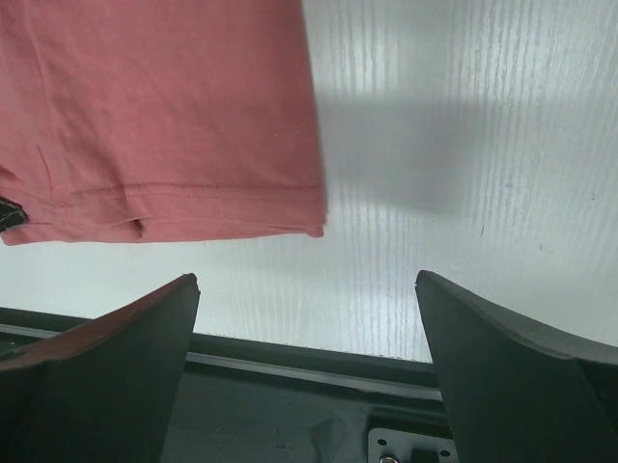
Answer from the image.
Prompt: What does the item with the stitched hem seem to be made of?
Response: Woven or knitted fabric

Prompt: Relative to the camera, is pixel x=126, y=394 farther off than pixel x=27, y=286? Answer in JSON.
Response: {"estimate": false}

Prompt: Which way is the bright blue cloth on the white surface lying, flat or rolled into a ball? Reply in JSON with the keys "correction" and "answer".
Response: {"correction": "The cloth is a dusty red, not bright blue.", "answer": "flat"}

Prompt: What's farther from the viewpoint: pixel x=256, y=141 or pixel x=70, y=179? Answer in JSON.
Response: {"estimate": "pixel x=70, y=179"}

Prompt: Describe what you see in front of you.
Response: A reddish piece of fabric with a stitched hem lies on a pale surface with a faint streaked grain. Two dark gripper fingers reach in from the lower corners, and a dark edge with a metal fitting runs along the bottom. A soft shadow falls on the pale surface to the right of the fabric.

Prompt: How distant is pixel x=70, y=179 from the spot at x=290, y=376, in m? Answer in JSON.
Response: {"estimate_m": 0.188}

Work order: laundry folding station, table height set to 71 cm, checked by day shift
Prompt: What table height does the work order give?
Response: 71 cm

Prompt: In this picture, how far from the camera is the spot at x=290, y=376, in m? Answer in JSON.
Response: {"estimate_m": 0.265}

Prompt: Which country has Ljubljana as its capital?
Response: Slovenia

